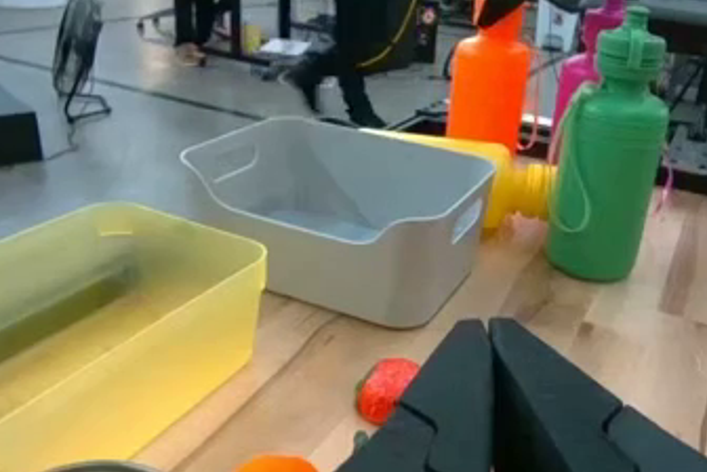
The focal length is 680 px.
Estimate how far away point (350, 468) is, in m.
0.06
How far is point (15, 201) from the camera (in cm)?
261.2
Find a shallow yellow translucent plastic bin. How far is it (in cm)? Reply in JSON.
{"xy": [11, 365], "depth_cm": 36.2}
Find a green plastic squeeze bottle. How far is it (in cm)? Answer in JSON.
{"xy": [615, 131], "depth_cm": 46.8}
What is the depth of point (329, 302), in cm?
44.1
